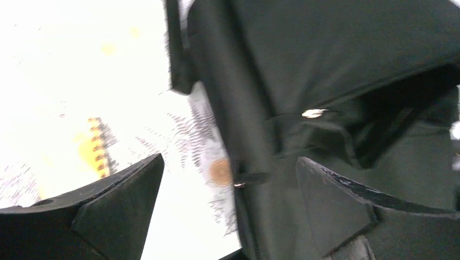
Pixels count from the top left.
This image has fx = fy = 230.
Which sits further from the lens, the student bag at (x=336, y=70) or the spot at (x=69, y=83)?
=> the spot at (x=69, y=83)
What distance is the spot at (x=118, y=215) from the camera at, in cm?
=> around 9.3 cm
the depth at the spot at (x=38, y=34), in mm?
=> around 306 mm
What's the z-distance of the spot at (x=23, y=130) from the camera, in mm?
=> around 294 mm
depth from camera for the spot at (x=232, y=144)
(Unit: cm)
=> around 22.3 cm
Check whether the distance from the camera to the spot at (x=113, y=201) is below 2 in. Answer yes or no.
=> no
